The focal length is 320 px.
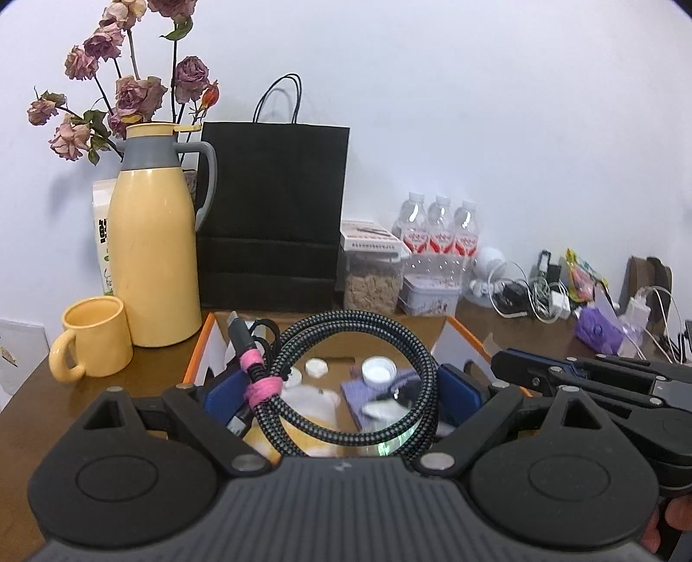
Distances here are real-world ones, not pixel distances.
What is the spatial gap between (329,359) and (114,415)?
37.2 cm

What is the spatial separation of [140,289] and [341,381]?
295 mm

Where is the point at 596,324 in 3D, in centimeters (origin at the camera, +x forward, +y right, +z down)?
(51.4, 52.1, 7.3)

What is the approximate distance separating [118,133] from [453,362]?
597mm

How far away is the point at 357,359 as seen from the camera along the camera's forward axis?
44.3cm

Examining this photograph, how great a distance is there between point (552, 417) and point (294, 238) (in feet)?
1.655

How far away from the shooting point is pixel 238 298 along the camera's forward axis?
0.557m

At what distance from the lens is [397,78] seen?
55.6cm

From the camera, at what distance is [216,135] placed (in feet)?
1.538

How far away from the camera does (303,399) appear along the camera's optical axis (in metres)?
0.288

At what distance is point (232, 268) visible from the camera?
21.30 inches

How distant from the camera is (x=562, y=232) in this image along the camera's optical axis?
29.18 inches

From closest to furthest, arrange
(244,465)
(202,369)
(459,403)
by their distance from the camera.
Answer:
1. (244,465)
2. (459,403)
3. (202,369)

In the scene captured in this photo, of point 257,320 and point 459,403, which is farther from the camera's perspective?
point 257,320

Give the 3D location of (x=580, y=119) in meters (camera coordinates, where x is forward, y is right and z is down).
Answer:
(0.623, 0.655, -0.467)

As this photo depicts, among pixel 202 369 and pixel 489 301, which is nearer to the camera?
pixel 202 369

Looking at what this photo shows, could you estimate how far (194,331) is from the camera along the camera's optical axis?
0.454 metres
